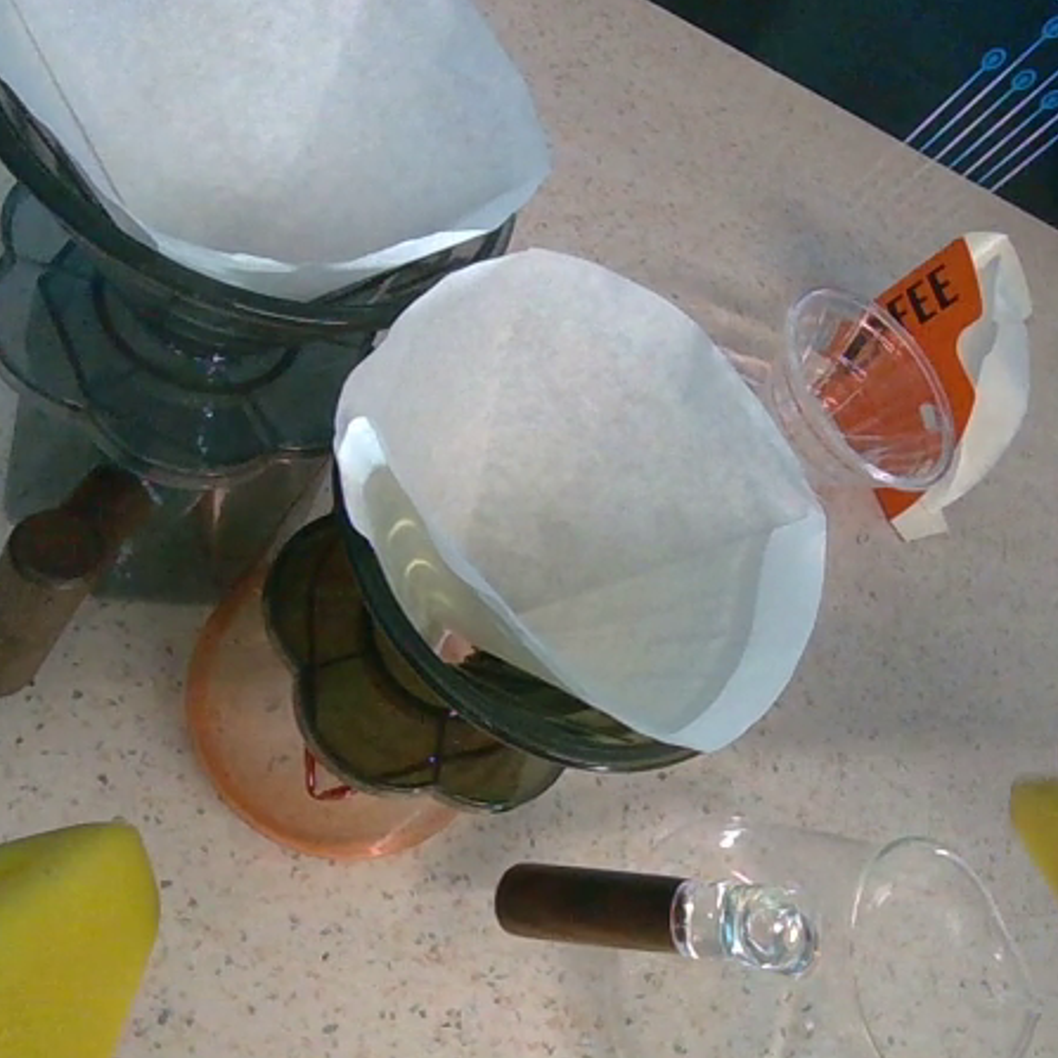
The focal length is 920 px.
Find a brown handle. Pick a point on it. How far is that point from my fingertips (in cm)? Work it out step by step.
Where the fingertips would meet: at (606, 881), depth ≈ 9.3 cm
Brown handle: at (564, 905), depth ≈ 26.8 cm
Ahead = object depth - fingertip depth = 26.8 - 9.3 = 17.5 cm
Right of the fingertips ≈ -1.0 cm
Down from the fingertips ≈ 7.2 cm
Straight-line distance = sqrt(ahead^2 + right^2 + down^2) = sqrt(17.5^2 + (-1.0)^2 + 7.2^2) = 18.9 cm
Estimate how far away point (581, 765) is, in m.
0.17
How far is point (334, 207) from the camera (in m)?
0.22
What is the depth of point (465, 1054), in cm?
29.2
